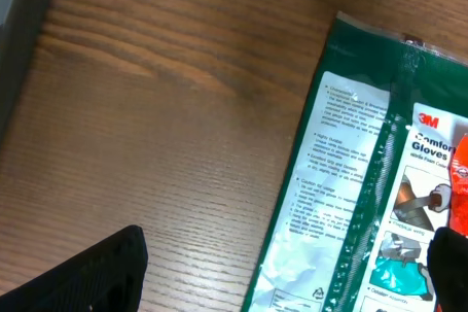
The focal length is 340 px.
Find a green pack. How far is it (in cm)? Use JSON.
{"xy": [398, 100], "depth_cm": 24.4}
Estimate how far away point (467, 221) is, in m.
0.223
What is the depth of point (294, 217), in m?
0.236
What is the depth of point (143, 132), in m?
0.242
